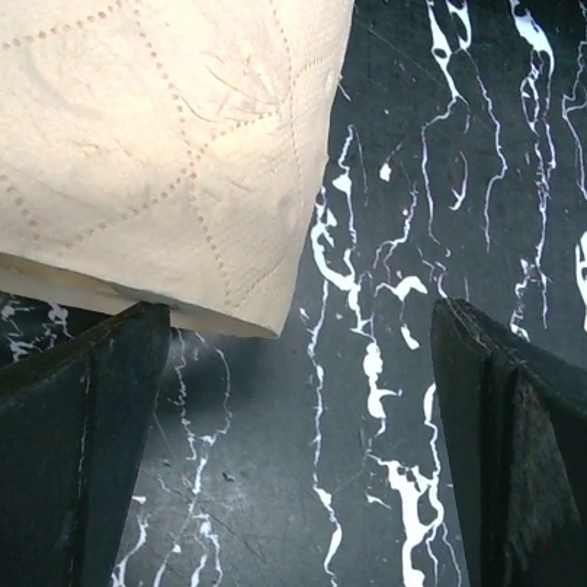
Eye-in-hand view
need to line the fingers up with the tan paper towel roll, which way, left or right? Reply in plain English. To line up with the tan paper towel roll, the gripper must shift left.
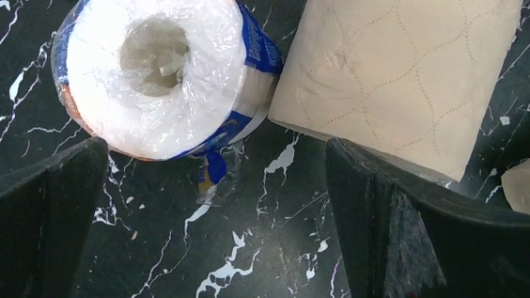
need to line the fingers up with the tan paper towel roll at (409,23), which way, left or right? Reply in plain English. To line up with the tan paper towel roll at (409,23), the gripper must shift right.
